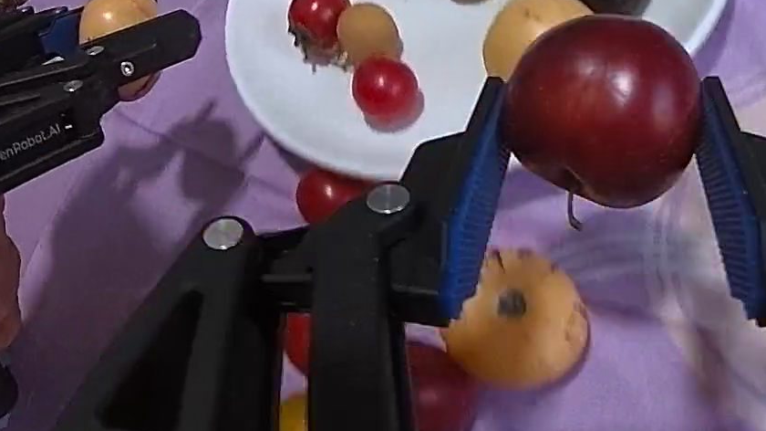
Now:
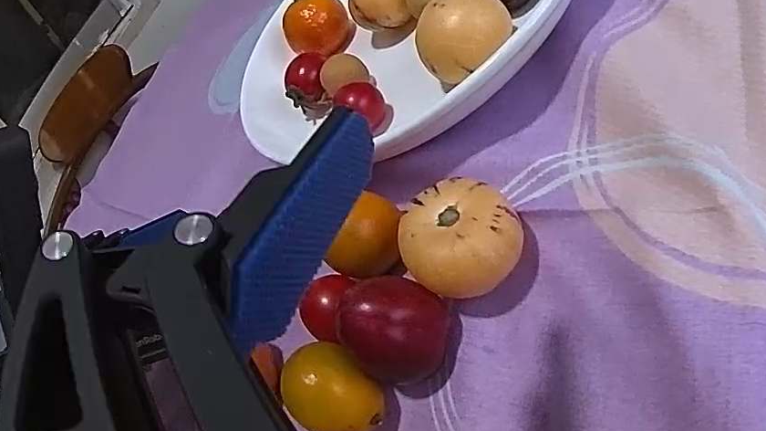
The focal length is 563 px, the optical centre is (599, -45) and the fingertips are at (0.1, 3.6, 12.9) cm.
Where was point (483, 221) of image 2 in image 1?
[557, 324]
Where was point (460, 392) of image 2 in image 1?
out of view
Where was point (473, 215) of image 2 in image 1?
[546, 314]
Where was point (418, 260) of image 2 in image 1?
[466, 346]
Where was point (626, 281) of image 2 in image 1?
[692, 405]
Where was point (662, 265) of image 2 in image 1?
[739, 401]
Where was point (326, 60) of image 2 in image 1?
[349, 2]
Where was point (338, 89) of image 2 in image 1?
[363, 58]
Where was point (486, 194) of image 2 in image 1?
[561, 287]
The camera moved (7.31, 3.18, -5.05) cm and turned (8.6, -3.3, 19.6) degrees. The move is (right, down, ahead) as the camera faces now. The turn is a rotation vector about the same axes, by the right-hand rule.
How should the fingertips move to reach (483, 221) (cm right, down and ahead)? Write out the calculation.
Match in image 1: (557, 324)
Lens distortion: too large to triangulate
Estimated depth ≈ 16.7 cm
Right of the camera ≈ -3.8 cm
Down from the camera ≈ 8.7 cm
Offset = (right, down, depth) - fingertips = (-3.8, 8.7, 16.7) - (0.1, 3.6, 12.9) = (-3.9, 5.1, 3.8) cm
Between the fingers? no
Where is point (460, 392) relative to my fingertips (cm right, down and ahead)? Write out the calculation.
Match in image 1: out of view, so can't triangulate
Estimated depth ≈ 14.2 cm
Right of the camera ≈ -4.7 cm
Down from the camera ≈ 14.6 cm
Offset = (right, down, depth) - fingertips = (-4.7, 14.6, 14.2) - (0.1, 3.6, 12.9) = (-4.8, 11.0, 1.3) cm
Between the fingers? no
